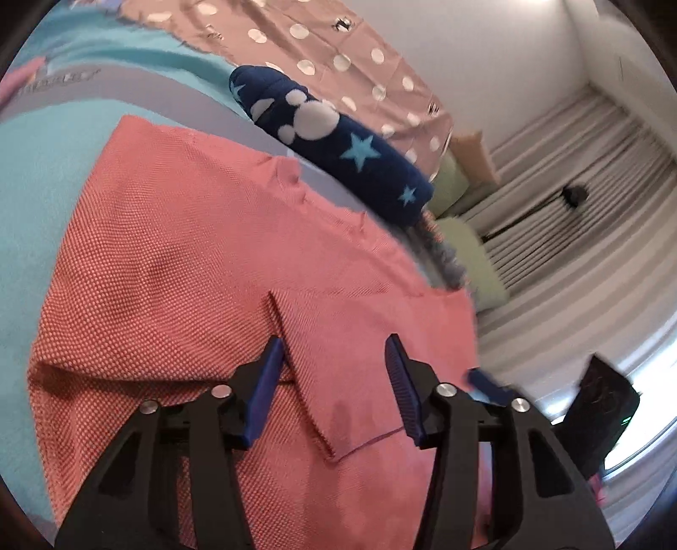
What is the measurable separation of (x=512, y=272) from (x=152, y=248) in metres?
1.45

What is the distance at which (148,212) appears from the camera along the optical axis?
10.1 cm

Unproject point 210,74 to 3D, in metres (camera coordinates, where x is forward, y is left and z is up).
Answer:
(0.309, 0.216, 0.346)

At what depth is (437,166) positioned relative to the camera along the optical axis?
1125mm

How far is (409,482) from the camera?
0.13 metres

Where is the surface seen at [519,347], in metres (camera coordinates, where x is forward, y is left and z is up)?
(1.058, -0.947, -0.373)

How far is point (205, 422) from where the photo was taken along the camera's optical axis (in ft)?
0.20

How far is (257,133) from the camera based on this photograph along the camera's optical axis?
252mm

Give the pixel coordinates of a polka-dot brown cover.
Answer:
(339, 55)

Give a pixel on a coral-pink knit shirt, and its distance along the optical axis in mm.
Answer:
[169, 275], 98 mm

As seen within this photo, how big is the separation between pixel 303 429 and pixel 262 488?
0.04m

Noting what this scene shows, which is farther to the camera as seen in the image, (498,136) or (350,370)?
(498,136)

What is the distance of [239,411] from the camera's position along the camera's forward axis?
71 mm

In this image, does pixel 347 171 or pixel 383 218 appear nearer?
pixel 347 171

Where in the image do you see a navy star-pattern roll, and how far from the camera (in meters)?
(339, 144), 0.322 meters

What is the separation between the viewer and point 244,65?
0.916ft

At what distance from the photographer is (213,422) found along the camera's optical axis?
0.06 m

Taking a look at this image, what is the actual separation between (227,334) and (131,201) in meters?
0.08

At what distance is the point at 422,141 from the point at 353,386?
1163mm

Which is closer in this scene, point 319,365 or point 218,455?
point 218,455
